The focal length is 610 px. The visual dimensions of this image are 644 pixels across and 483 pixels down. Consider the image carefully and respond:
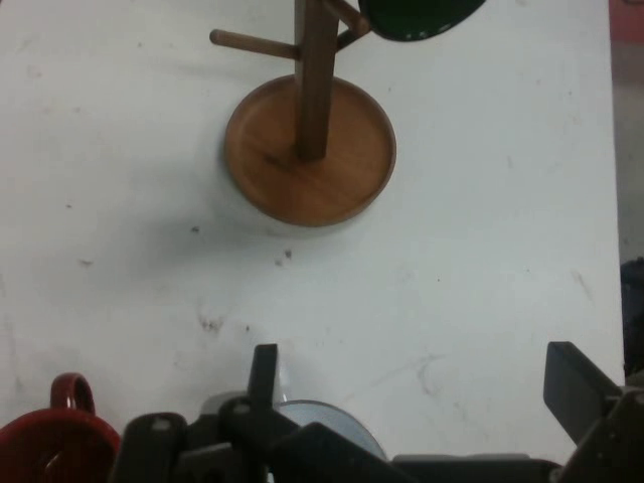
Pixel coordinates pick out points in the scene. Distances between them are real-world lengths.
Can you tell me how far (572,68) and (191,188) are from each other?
0.38 metres

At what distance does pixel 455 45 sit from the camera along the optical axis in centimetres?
59.7

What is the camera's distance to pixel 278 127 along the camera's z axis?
1.780ft

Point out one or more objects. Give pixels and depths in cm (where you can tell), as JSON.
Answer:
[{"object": "white mug", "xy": [328, 416]}, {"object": "wooden mug tree", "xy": [309, 152], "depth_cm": 51.8}, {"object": "red mug", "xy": [49, 443], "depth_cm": 40.5}, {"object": "green mug", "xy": [418, 17], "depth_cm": 35.5}]

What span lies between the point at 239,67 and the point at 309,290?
229mm

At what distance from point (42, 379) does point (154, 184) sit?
0.18 meters

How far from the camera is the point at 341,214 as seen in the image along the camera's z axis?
0.51 m

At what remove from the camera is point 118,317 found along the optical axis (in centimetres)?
48.3

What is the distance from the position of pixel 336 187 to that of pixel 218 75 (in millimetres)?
161

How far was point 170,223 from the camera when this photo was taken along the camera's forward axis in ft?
1.69

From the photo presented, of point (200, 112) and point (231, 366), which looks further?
point (200, 112)

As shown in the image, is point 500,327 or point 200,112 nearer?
point 500,327

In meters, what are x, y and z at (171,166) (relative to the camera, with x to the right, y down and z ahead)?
(-0.132, -0.066, 0.535)

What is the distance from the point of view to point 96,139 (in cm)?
54.2

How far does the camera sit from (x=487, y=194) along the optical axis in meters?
0.54

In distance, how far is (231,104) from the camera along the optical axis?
1.843 ft

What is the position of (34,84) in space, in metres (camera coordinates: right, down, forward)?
(-0.262, -0.144, 0.560)

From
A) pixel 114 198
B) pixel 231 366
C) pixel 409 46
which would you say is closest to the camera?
pixel 231 366
